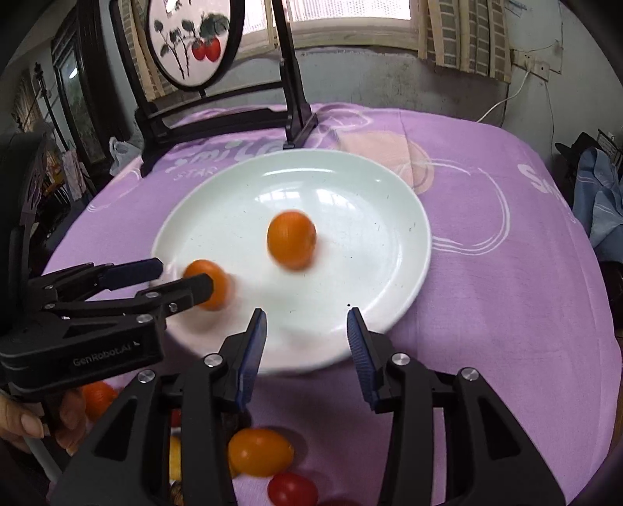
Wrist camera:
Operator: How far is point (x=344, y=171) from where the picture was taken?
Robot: 25.6 centimeters
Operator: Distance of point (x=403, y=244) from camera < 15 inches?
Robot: yes
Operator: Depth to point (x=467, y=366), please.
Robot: 12.6 centimeters
